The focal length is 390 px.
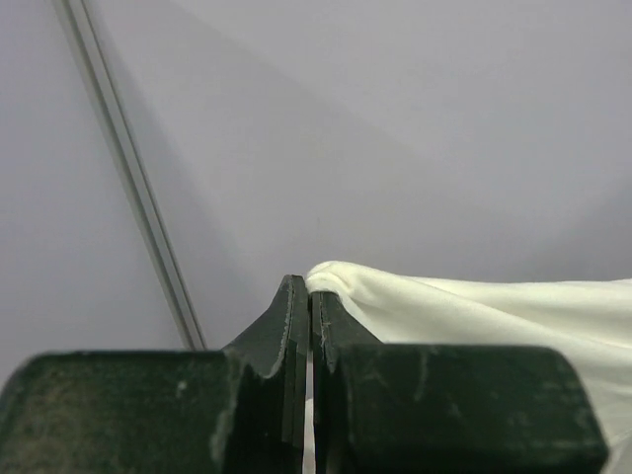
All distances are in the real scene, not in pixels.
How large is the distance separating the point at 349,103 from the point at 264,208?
0.702 feet

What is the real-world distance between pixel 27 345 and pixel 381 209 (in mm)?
513

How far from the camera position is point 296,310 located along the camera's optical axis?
10.6cm

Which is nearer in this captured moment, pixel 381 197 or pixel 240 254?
pixel 381 197

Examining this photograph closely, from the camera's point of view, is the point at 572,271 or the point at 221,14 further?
the point at 572,271

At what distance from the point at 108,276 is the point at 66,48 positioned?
322 millimetres

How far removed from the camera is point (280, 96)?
0.572 m

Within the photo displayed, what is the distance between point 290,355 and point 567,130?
0.650 m

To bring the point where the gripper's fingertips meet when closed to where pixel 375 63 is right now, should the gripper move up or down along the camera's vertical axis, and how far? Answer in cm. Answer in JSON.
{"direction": "up", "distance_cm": 26.7}

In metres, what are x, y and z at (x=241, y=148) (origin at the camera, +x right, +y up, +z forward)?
(-0.118, 0.141, 0.605)

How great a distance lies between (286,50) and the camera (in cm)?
54.7

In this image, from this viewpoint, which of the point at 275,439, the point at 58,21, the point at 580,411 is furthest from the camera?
the point at 58,21

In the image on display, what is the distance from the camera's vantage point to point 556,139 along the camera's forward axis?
57.8 centimetres

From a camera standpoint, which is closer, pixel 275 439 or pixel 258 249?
pixel 275 439

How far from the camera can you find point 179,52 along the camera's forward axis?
0.554 metres

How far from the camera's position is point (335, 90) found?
1.855 ft

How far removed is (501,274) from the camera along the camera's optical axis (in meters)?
0.672

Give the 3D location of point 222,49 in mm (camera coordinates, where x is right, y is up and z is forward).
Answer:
(-135, 271, 551)

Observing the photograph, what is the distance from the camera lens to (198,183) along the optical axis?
62.8cm

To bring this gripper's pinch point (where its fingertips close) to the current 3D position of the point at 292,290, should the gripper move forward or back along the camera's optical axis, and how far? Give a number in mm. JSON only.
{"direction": "back", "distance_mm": 26}

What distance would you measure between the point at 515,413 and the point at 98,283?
2.014 ft

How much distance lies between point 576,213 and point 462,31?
342 mm

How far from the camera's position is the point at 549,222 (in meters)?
0.630

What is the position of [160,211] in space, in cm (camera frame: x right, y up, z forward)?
(-26.2, 4.6, 64.8)

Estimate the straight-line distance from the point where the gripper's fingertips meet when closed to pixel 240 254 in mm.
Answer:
542

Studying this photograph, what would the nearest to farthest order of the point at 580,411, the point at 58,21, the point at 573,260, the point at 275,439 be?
the point at 580,411
the point at 275,439
the point at 58,21
the point at 573,260

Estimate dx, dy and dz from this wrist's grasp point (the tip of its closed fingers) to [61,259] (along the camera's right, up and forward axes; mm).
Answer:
(-329, -8, 350)
